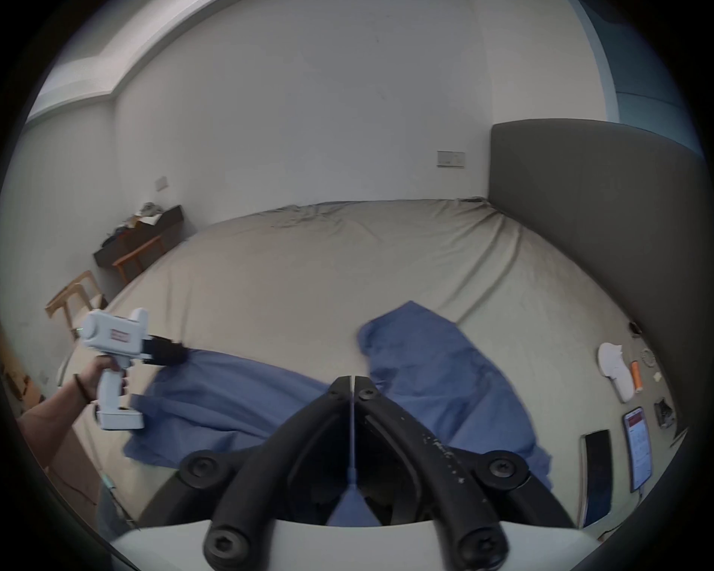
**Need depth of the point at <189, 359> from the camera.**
about 322 mm

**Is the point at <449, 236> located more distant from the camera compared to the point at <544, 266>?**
yes

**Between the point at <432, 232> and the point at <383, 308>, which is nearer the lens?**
the point at <383, 308>

